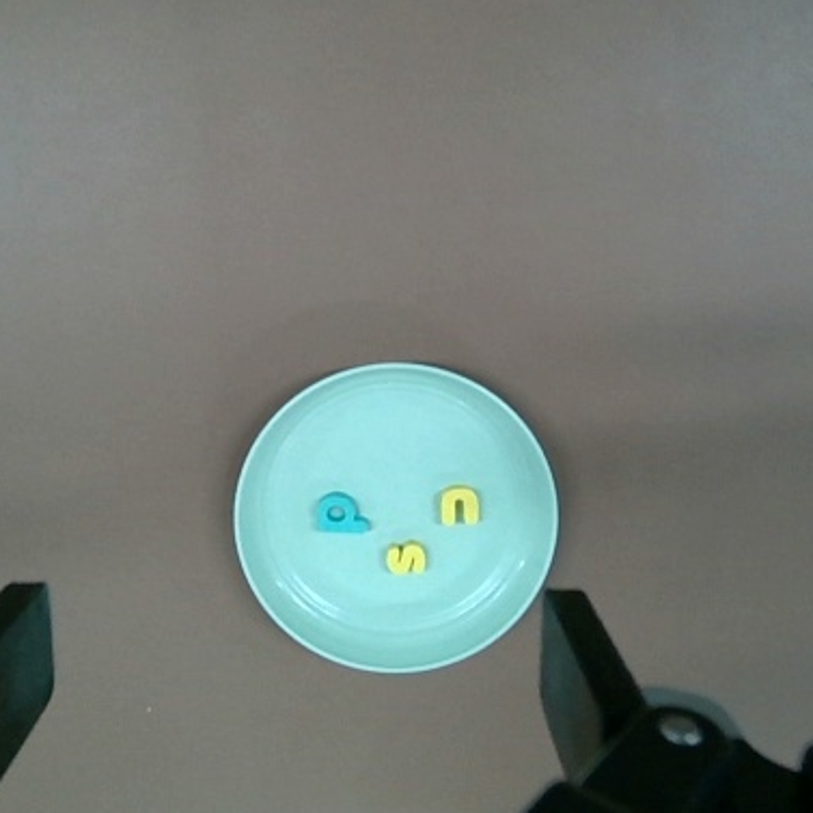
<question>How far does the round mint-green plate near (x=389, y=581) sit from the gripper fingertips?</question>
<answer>39.1 centimeters, roughly.</answer>
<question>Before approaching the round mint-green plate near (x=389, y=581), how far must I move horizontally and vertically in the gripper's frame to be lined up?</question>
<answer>You'd move 3.3 centimeters right and 16.1 centimeters down.</answer>
